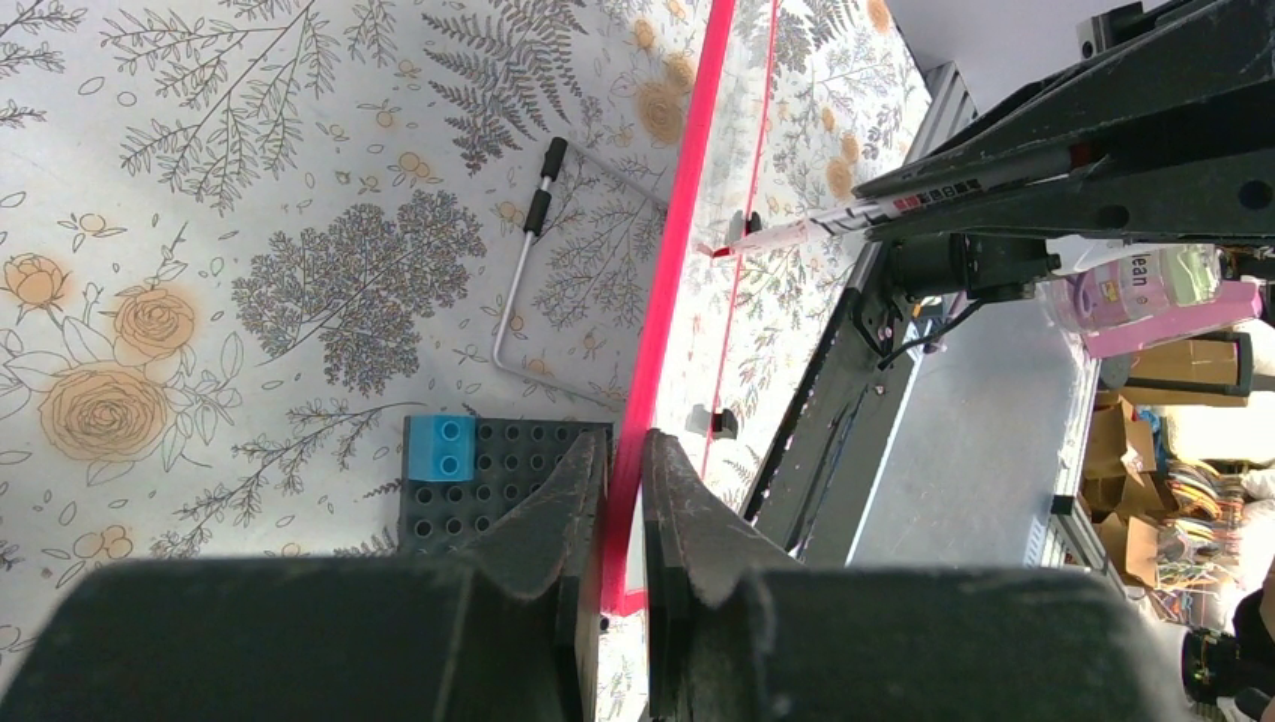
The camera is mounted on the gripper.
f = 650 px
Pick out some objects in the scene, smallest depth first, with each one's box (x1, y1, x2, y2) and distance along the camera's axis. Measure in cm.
- blue plastic block: [404, 415, 475, 483]; 31.4 cm
- dark gray pegboard tray: [398, 418, 613, 555]; 35.5 cm
- cardboard box: [1096, 514, 1158, 590]; 261.7 cm
- cardboard box: [1083, 399, 1156, 480]; 271.9 cm

